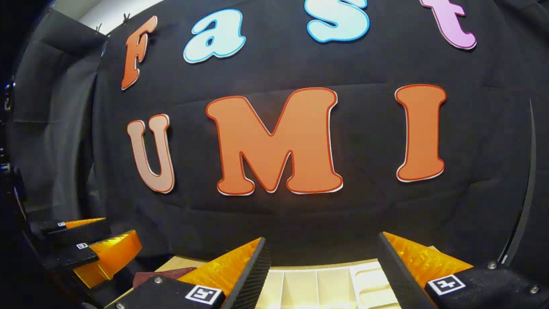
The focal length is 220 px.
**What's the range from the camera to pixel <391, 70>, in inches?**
I'd say 19.0 in.

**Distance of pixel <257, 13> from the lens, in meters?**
0.560 m, roughly.

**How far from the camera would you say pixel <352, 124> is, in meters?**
Roughly 0.531 m from the viewpoint.

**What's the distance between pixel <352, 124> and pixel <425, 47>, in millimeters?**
Around 364 mm.

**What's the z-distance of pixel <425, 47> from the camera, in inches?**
Approximately 17.3 in.

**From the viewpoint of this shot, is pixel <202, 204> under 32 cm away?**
No.

